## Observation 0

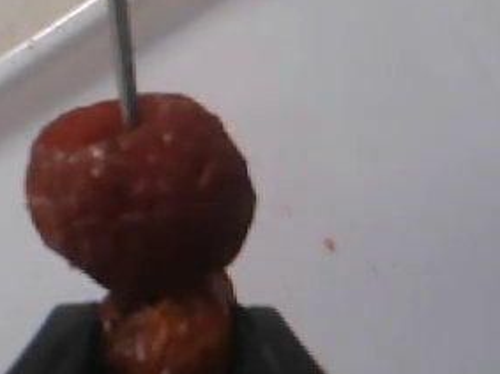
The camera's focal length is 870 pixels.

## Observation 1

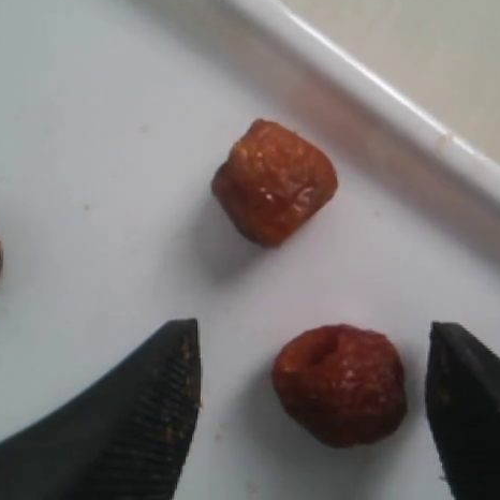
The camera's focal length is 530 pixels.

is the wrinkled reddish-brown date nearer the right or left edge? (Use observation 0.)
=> Left.
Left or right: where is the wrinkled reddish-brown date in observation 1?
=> Right.
